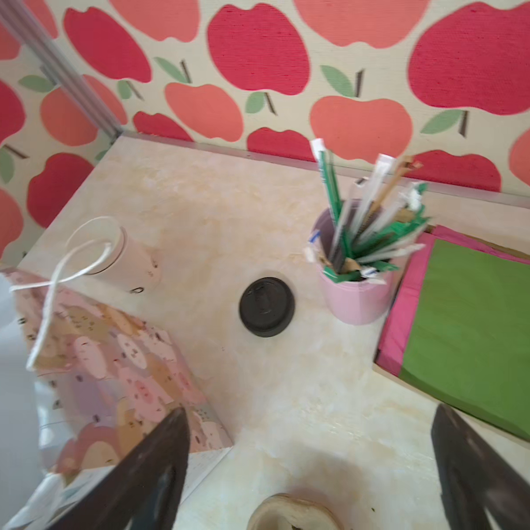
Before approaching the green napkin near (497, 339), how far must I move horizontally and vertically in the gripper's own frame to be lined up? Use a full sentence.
The alignment correction needed for the green napkin near (497, 339) in gripper coordinates is 23.3 centimeters right and 16.4 centimeters down.
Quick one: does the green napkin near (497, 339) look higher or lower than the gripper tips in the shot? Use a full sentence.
In the shot, the green napkin near (497, 339) appears higher than the gripper tips.
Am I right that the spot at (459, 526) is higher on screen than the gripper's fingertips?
No.
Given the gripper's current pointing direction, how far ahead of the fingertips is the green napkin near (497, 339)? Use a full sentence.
Only counting the approach direction, the green napkin near (497, 339) is forward of the fingertip plane by 22.5 centimeters.
